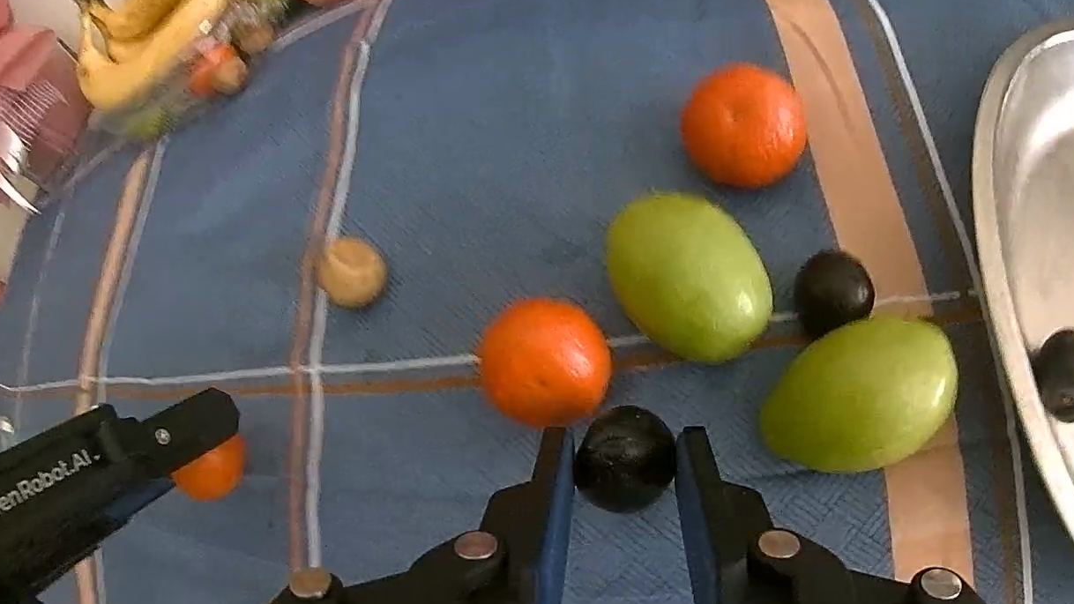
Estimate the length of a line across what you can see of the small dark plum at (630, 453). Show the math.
Physical size ≈ 2.7 cm
Edge pixels: (602, 508), (652, 412)
Size in pixels = √((652 − 602)² + (508 − 412)²) = 108 px
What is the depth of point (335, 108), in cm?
23.3
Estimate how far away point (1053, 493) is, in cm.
9.7
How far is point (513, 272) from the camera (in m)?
0.182
